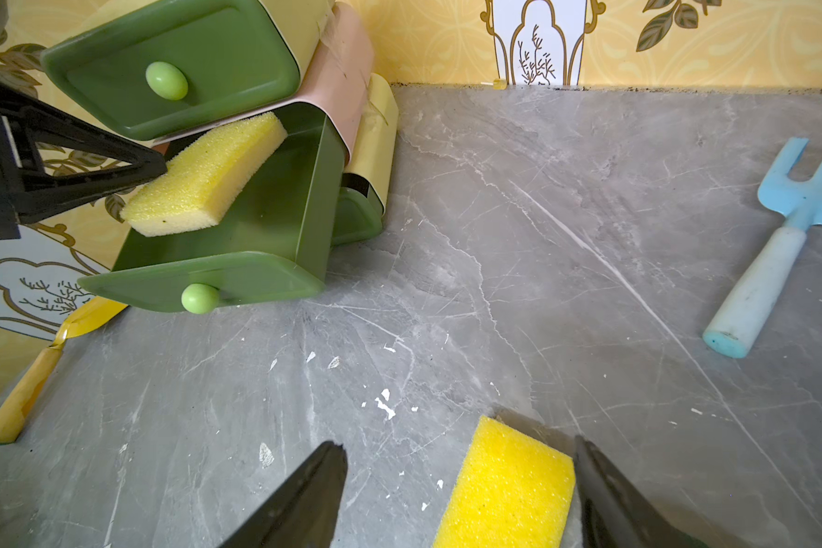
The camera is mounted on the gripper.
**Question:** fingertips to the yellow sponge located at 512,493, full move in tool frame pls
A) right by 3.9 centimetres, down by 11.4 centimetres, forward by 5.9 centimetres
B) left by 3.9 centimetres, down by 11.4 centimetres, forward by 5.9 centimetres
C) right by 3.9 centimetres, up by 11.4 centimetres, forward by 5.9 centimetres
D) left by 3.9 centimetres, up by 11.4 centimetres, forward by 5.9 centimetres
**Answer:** A

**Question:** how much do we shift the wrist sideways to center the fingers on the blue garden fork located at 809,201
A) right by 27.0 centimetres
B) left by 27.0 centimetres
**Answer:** A

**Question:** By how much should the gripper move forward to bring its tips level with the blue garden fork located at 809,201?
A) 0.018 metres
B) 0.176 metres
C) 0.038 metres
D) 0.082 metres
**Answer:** B

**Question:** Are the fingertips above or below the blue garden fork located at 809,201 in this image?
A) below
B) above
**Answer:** A

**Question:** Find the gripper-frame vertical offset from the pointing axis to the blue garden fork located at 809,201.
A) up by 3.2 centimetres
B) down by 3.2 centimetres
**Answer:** A

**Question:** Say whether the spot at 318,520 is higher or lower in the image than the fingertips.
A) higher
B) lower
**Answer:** B

